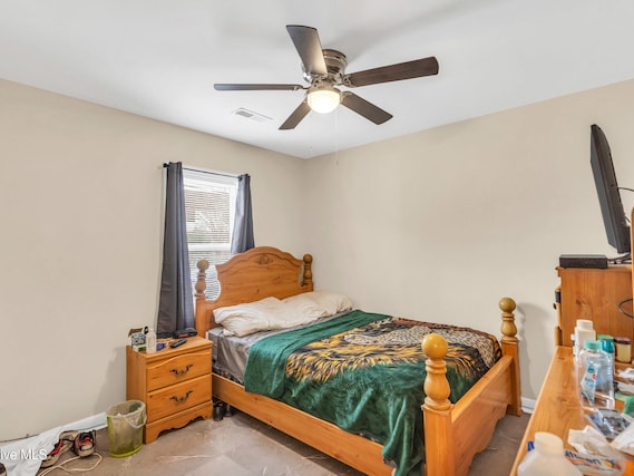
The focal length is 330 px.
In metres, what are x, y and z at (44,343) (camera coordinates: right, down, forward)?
(-1.92, 0.74, 2.26)

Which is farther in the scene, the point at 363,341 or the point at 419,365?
the point at 363,341

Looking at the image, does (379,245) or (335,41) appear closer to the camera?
(335,41)

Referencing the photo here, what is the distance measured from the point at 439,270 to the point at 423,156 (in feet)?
3.71

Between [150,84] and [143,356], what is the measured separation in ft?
6.34

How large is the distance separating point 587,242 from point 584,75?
1173mm

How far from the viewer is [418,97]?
2601 mm

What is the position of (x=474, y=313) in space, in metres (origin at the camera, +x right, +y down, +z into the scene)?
(1.41, 0.68, 3.06)

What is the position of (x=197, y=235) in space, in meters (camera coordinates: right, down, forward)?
(-1.19, -0.02, 3.26)

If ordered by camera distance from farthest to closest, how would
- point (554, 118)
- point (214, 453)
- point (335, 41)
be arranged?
point (554, 118) → point (214, 453) → point (335, 41)

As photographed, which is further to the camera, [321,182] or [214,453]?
[321,182]

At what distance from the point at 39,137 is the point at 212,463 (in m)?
2.53

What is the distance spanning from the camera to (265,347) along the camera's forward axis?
2499 millimetres

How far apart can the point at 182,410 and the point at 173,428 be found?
0.13 m

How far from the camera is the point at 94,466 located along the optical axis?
6.73 feet

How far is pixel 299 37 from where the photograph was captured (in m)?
1.43

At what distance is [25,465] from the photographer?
1.95 m

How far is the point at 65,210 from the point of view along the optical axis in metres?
2.38

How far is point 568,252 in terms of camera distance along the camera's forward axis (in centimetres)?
261

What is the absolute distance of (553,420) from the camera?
112cm

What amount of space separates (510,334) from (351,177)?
7.27 feet

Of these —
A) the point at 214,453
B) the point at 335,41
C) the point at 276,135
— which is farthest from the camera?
the point at 276,135

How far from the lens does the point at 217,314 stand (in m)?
2.98
